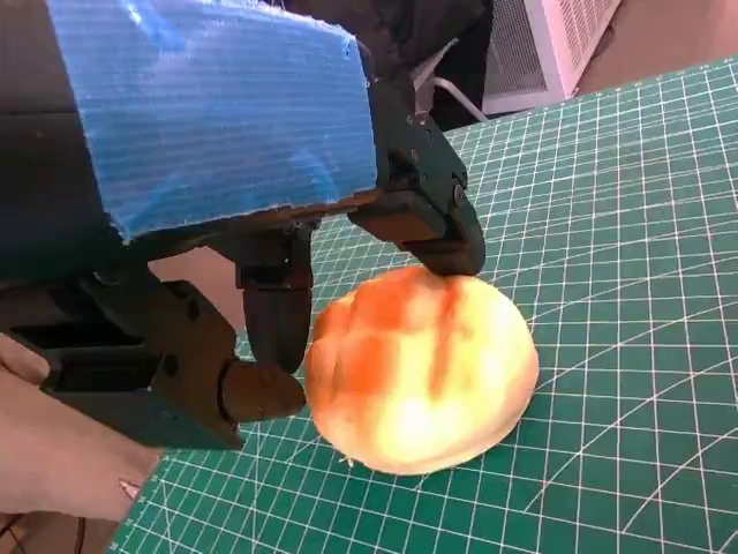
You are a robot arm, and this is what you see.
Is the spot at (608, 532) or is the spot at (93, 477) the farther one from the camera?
spot at (93, 477)
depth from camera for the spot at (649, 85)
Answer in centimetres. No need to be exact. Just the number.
24
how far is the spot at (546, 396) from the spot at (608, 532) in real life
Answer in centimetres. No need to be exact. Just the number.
4
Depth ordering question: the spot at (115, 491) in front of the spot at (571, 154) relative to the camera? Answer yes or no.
No.
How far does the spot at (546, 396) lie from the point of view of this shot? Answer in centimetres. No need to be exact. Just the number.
15
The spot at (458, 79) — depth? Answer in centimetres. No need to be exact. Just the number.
128
